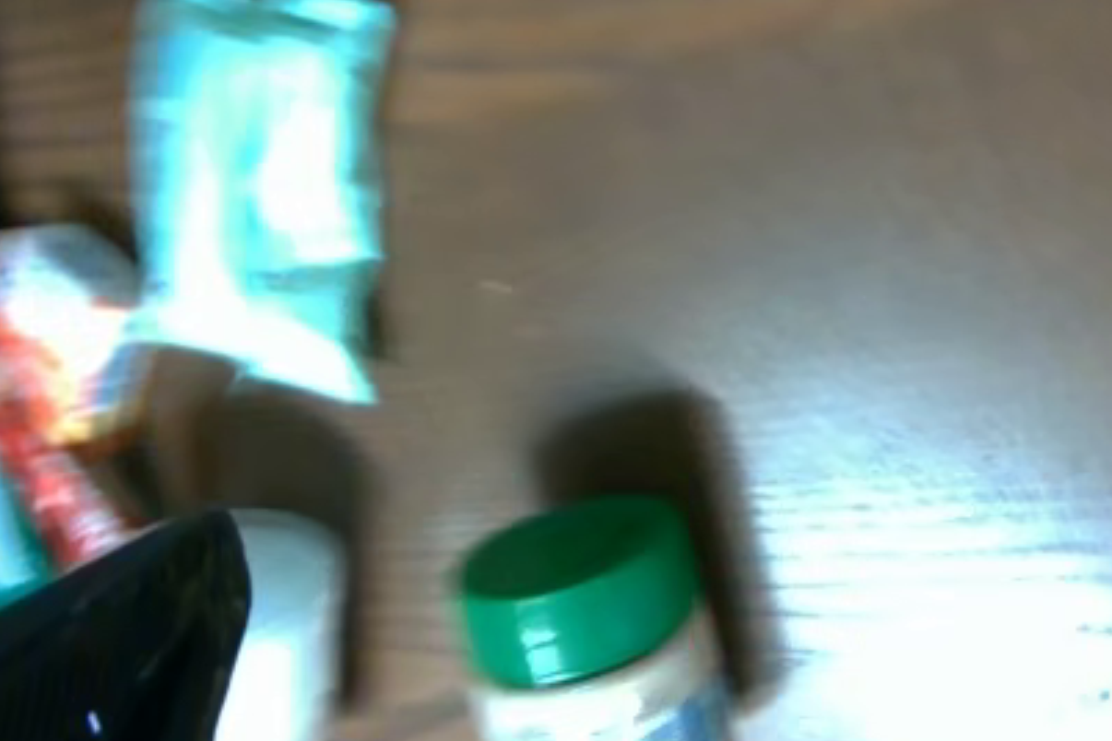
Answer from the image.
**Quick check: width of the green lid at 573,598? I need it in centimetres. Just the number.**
6.1

